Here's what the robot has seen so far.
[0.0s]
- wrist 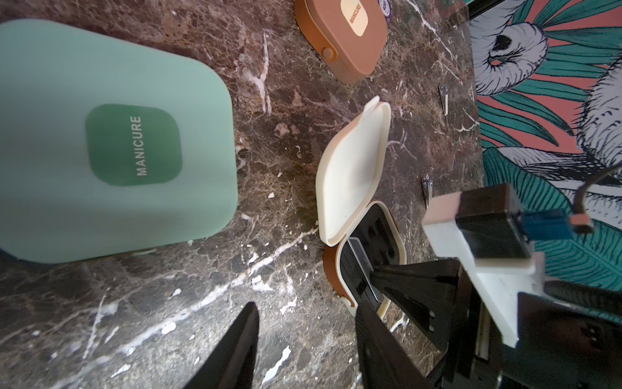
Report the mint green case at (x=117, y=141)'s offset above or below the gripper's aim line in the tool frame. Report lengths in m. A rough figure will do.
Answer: 0.06 metres up
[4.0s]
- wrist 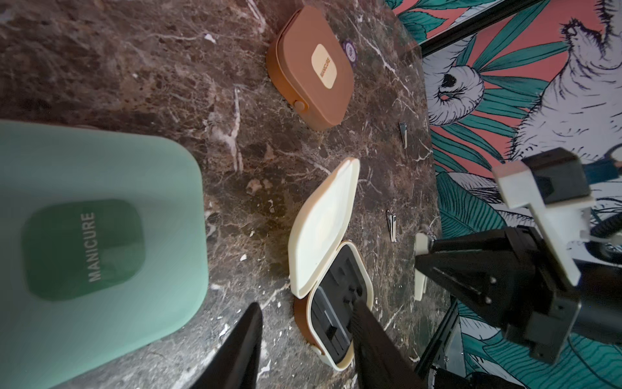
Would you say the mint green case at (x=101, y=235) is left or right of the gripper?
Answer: Left
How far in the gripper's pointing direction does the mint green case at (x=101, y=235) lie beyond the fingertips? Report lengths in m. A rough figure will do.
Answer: 0.02 metres
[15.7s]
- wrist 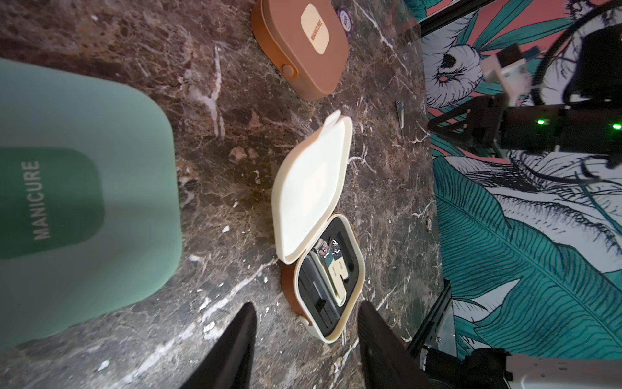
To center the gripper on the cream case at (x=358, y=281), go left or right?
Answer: Right
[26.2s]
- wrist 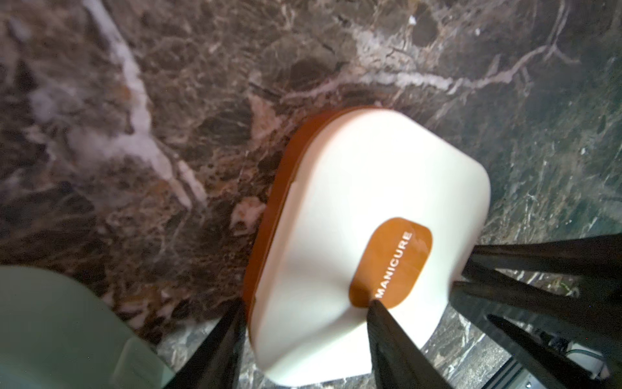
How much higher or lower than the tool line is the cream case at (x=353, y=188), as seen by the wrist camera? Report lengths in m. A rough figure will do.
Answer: 0.06 metres up
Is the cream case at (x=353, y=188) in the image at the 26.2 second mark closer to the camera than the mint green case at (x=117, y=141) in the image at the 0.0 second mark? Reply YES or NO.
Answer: YES
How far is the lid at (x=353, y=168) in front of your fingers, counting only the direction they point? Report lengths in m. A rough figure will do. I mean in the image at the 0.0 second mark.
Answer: 0.11 metres
